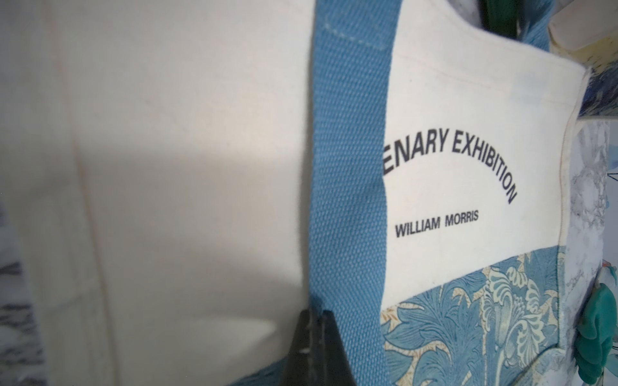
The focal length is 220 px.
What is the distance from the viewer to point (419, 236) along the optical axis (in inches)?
4.80

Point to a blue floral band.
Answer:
(468,334)

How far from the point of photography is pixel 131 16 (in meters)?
0.056

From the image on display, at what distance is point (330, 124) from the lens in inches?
3.32

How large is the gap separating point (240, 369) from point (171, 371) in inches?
0.96

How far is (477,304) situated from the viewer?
162mm

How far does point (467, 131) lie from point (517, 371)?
0.720 ft

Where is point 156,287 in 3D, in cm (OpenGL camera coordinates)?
(-5.2, -2.9, -7.3)

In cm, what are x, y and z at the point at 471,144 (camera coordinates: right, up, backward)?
(9.6, 3.0, -13.1)

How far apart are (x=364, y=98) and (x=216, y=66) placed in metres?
0.055

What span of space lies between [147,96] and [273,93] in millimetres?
37

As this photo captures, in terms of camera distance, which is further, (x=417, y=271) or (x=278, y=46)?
(x=417, y=271)

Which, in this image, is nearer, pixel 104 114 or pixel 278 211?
pixel 104 114

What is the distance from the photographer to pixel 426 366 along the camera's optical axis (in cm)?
13.2

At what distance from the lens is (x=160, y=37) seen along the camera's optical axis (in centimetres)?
6.0

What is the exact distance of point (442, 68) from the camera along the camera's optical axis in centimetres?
11.1

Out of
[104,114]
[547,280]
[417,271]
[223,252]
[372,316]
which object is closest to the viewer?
[104,114]

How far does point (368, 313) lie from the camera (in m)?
0.104
